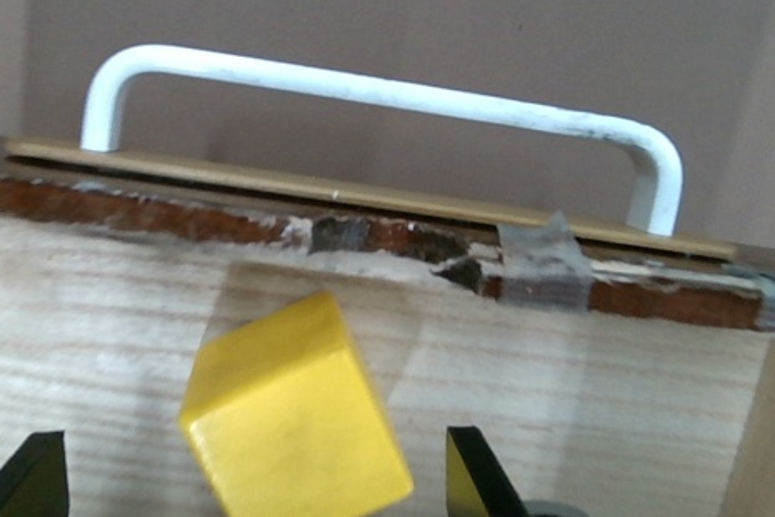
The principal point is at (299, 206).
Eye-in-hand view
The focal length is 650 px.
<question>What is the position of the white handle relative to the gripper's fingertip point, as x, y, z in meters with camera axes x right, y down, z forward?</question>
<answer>(0.033, -0.089, 0.006)</answer>
